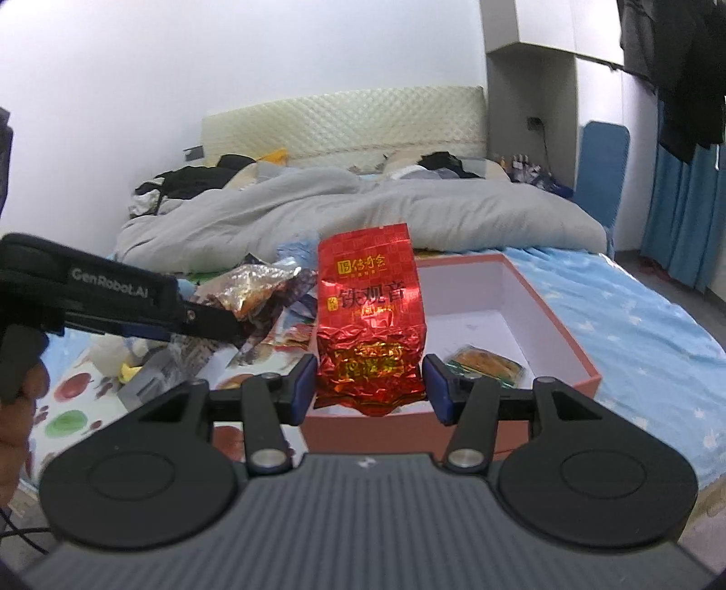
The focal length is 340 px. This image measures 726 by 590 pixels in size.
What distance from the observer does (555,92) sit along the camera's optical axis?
155.9 cm

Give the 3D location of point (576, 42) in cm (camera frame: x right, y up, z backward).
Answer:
(111.9, 128.4, -120.4)

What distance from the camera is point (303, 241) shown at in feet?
2.69

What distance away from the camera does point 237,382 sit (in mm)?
498

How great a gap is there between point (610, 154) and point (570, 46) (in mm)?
632

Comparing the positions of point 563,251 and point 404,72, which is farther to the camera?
point 404,72

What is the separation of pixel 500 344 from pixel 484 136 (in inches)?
69.90

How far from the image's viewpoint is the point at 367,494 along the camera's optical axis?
47 millimetres

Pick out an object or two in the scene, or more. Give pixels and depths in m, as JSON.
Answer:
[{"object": "flat packet", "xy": [488, 363], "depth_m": 0.424}, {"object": "creased red tea pouch", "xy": [370, 327], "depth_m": 0.149}]

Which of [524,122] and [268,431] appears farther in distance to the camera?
[524,122]

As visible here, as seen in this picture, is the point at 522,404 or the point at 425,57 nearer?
the point at 522,404

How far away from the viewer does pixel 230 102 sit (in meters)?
1.89

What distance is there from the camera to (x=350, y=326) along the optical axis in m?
0.15

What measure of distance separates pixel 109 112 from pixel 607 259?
2516 mm

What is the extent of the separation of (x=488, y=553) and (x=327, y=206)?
0.94m

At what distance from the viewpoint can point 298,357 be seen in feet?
1.80

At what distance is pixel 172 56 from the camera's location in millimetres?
1677

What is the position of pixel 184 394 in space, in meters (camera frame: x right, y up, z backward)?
(-0.050, -0.031, -0.078)
